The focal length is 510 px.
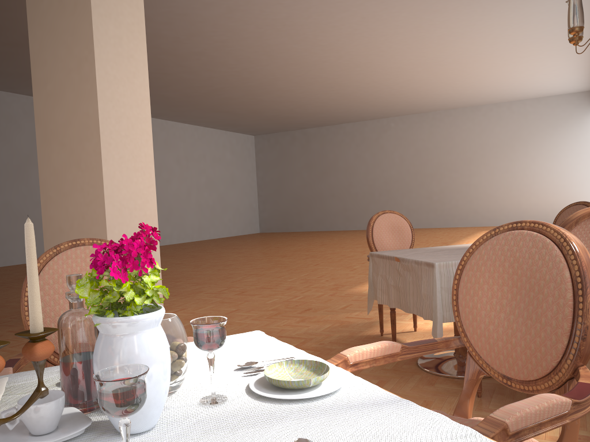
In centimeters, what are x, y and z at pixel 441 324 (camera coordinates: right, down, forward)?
(72, 48, 253)

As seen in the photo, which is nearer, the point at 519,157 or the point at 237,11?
the point at 237,11

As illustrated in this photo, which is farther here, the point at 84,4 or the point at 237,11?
the point at 237,11

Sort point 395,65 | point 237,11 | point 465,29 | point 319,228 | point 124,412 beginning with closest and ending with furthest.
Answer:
point 124,412, point 237,11, point 465,29, point 395,65, point 319,228

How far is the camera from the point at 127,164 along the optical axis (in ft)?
15.9

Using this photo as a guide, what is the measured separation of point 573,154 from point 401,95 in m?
5.77

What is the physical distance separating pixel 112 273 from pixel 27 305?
0.99 m

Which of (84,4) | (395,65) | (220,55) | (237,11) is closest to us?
(84,4)

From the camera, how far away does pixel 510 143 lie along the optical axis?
16436 millimetres

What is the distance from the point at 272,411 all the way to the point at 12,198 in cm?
1285

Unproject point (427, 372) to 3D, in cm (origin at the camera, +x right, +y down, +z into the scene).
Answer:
(76, 84, 295)

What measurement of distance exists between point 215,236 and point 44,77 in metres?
13.8

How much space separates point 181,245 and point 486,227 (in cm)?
981

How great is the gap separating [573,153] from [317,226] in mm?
9023

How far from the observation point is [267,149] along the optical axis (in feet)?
68.1

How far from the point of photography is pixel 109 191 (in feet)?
15.3

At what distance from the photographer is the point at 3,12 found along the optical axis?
733 cm

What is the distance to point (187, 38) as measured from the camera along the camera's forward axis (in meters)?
8.81

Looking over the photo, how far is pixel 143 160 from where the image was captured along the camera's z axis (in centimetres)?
504

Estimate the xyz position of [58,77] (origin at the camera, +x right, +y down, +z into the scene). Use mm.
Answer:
(-2222, -1409, 4799)

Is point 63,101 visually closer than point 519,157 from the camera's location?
Yes

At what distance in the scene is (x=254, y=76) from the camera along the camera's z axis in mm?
11627

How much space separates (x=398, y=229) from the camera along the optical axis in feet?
12.7
